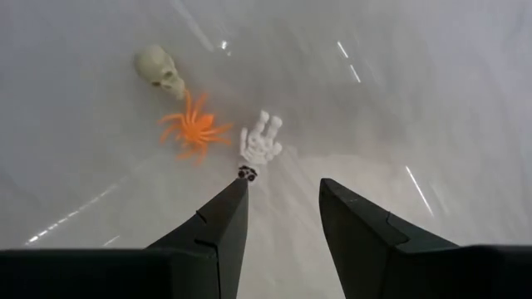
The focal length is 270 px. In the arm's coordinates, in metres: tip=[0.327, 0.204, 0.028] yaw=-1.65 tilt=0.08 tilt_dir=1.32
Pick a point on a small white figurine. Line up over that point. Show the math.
Small white figurine: at (154, 62)
Spot straight below the gripper: (289, 163)
Offset right in the image ~ -0.063 m
Offset up in the image ~ 0.049 m
Image right, in the arm's axes = (cos(yaw), sin(yaw)) = (cos(-1.65), sin(-1.65)) = (-0.079, -0.997)
Image up, in the arm's axes = (-sin(yaw), cos(yaw)) = (0.997, -0.079)
Move = offset right * image right + offset up * image up = -0.063 * (-0.079, -0.997) + 0.049 * (0.997, -0.079) = (0.054, 0.059) m
Goal = tip + move = (0.327, 0.204) + (0.054, 0.059) = (0.381, 0.263) m
Length of the move = sqrt(0.054**2 + 0.059**2) = 0.080 m
Lined up before moving (within 0.02 m)? 0.080 >= 0.02, so no
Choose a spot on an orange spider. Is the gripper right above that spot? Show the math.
Orange spider: at (194, 124)
Spot straight below the gripper: (289, 163)
Offset right in the image ~ -0.047 m
Offset up in the image ~ 0.020 m
Image right, in the arm's axes = (cos(yaw), sin(yaw)) = (cos(-1.65), sin(-1.65)) = (-0.079, -0.997)
Image up, in the arm's axes = (-sin(yaw), cos(yaw)) = (0.997, -0.079)
Move = offset right * image right + offset up * image up = -0.047 * (-0.079, -0.997) + 0.020 * (0.997, -0.079) = (0.024, 0.045) m
Goal = tip + move = (0.327, 0.204) + (0.024, 0.045) = (0.351, 0.249) m
Length of the move = sqrt(0.024**2 + 0.045**2) = 0.051 m
Lined up (within 0.02 m)? 0.051 >= 0.02, so no
